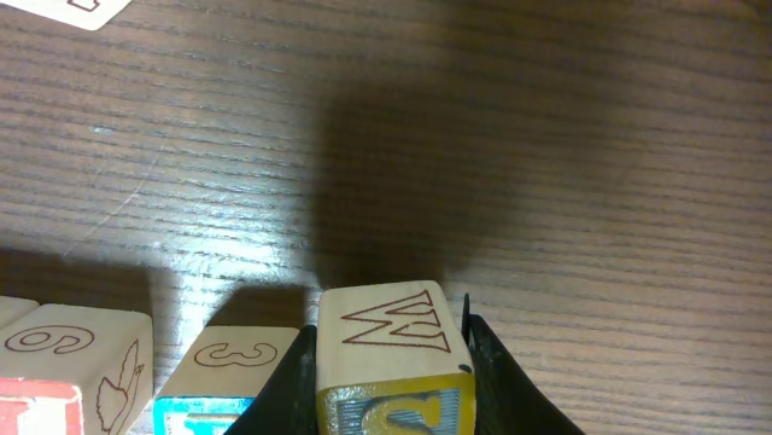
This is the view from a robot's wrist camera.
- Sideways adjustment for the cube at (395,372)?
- 0.3 cm to the right
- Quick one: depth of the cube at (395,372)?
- approximately 7.6 cm
